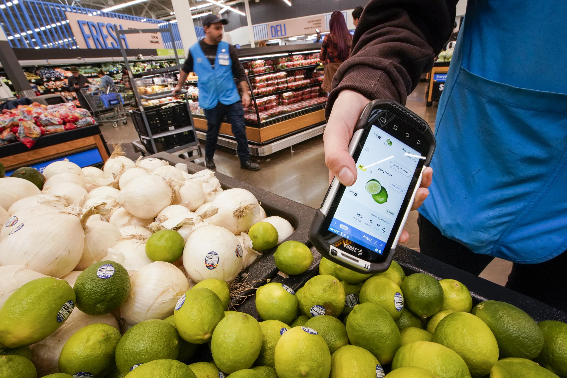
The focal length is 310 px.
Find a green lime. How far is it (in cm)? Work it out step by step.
Pixel: (511, 329)
Edge pixels: (481, 302), (538, 353)
Apparent size = sqrt((538 - 481)^2 + (353 - 302)^2) = 76 px
Real size ≈ 6.3 cm
Distance from the camera = focal length * real size / apparent size = 310 * 6.3 / 76 = 25.7 cm
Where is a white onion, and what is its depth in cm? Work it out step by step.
Pixel: (153, 292)
Edge pixels: (125, 319), (178, 269)
Apparent size = sqrt((178 - 125)^2 + (319 - 269)^2) = 73 px
Real size ≈ 7.2 cm
Distance from the camera = focal length * real size / apparent size = 310 * 7.2 / 73 = 30.6 cm
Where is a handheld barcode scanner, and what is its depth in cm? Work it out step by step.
Pixel: (375, 188)
Edge pixels: (345, 264), (406, 108)
Apparent size = sqrt((406 - 345)^2 + (264 - 108)^2) = 168 px
Real size ≈ 15.8 cm
Distance from the camera = focal length * real size / apparent size = 310 * 15.8 / 168 = 29.2 cm
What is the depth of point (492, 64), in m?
0.315
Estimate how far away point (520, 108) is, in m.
0.301
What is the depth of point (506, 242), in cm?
32.8
